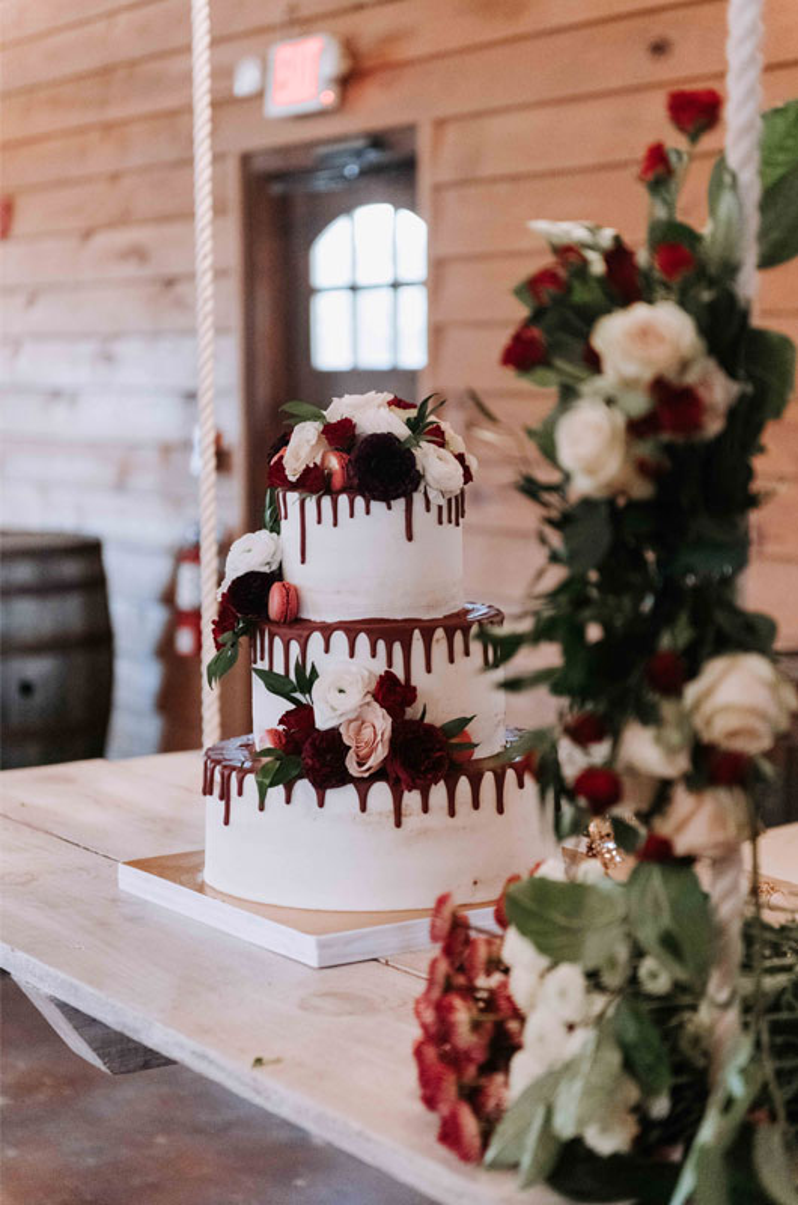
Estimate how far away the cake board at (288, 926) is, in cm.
200.0
